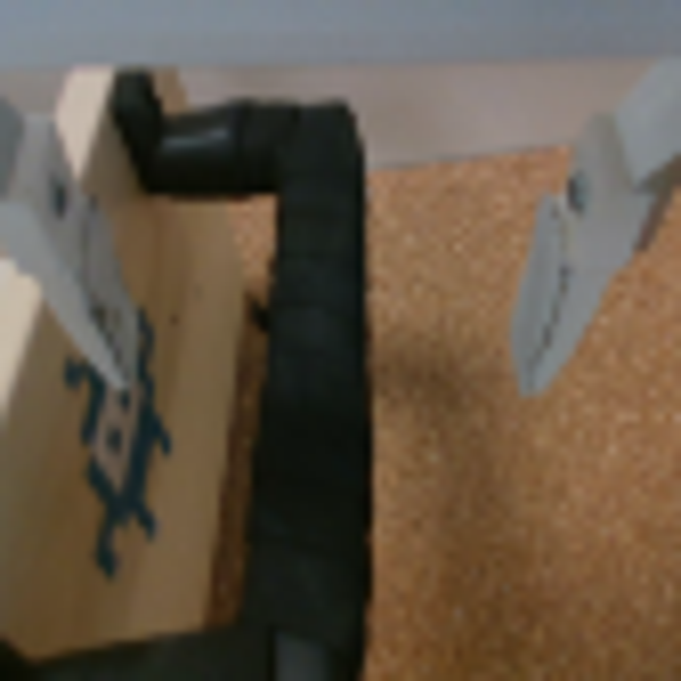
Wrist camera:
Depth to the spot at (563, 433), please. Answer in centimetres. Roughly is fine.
Looks like 38 centimetres.
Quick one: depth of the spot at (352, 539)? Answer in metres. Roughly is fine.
About 0.19 metres.
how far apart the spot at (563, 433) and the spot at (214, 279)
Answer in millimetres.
Somewhere around 171 millimetres.
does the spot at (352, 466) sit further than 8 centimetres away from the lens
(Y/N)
Y.
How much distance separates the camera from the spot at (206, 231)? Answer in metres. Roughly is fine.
Its depth is about 0.38 metres.
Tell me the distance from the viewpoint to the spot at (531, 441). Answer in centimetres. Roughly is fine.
About 38 centimetres.
